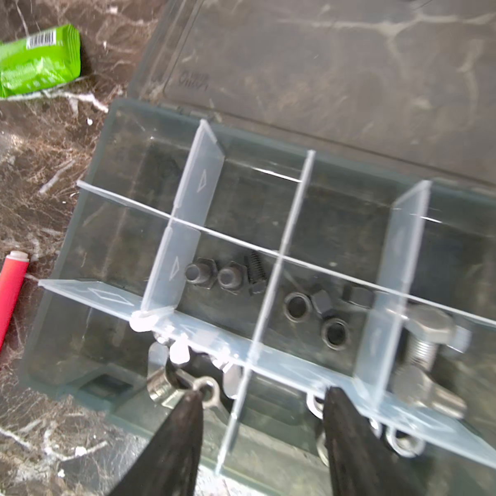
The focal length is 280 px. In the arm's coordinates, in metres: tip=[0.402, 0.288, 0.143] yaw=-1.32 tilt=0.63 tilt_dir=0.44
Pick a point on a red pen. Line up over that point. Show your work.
Red pen: pixel (14, 267)
Going straight down, the gripper lands at: (283, 340)
Gap right in the image: about -0.227 m
Gap up in the image: about 0.054 m
Image right, in the arm's axes = (cos(yaw), sin(yaw)) = (cos(-1.32), sin(-1.32)) = (0.248, -0.969)
Image up, in the arm's axes = (-sin(yaw), cos(yaw)) = (0.969, 0.248)
Move = gap right * image right + gap up * image up = -0.227 * (0.248, -0.969) + 0.054 * (0.969, 0.248) = (-0.004, 0.233) m
Target = tip + move = (0.402, 0.288) + (-0.004, 0.233) = (0.398, 0.521) m
Distance to move = sqrt((-0.004)^2 + 0.233^2) = 0.233 m
Lined up before moving (within 0.02 m)? 0.233 >= 0.02, so no
